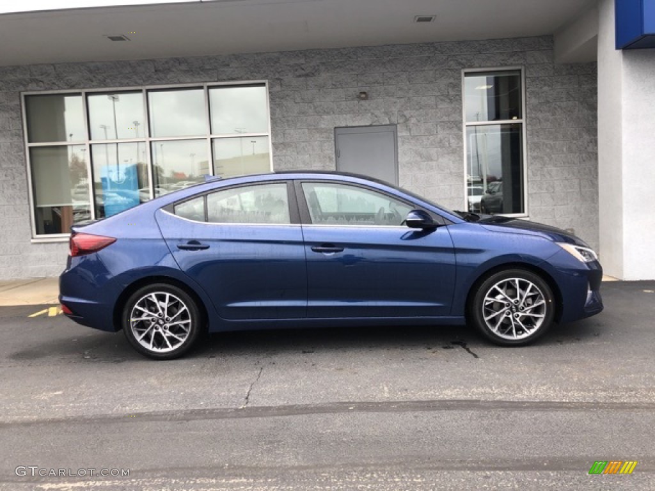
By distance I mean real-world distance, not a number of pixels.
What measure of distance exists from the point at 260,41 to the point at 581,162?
587 cm

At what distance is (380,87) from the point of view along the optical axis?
9.68m

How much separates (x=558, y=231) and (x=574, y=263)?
406mm

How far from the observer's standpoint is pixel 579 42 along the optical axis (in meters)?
8.52

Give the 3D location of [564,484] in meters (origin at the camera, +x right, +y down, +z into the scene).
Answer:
(1.20, 1.21, 2.82)

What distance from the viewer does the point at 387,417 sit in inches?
145

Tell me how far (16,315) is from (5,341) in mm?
1309

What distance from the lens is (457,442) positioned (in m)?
3.30

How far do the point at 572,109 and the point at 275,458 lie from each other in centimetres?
864

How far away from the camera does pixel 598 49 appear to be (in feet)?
26.4

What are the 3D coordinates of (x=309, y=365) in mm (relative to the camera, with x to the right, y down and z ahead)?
(-157, 1035, 4801)

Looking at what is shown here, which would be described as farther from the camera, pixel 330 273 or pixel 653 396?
pixel 330 273

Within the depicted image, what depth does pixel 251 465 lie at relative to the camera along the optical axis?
3.14 meters

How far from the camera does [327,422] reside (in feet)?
12.0

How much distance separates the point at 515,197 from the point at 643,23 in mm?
3715

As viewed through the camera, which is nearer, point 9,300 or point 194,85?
point 9,300

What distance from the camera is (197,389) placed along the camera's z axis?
14.2ft

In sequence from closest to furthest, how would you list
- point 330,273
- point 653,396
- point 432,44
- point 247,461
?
point 247,461
point 653,396
point 330,273
point 432,44

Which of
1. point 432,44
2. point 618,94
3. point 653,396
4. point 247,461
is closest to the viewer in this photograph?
point 247,461

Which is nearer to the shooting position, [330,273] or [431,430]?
[431,430]

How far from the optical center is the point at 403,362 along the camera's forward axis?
4.75 m

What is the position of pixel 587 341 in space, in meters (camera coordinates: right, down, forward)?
(2.41, 0.89, 5.15)

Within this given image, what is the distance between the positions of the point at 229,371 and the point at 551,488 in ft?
9.01
